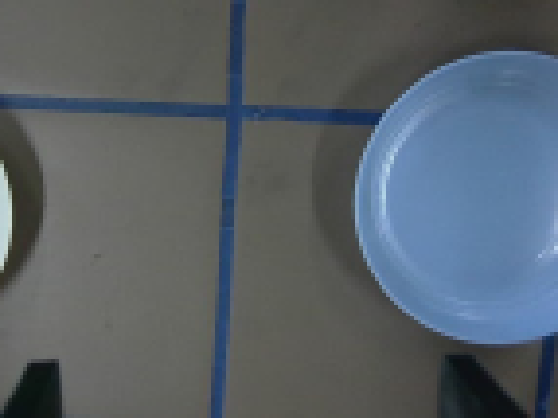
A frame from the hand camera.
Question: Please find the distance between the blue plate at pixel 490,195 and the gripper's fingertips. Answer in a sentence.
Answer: Measured at the fingertips, my distance to the blue plate at pixel 490,195 is 34.0 centimetres.

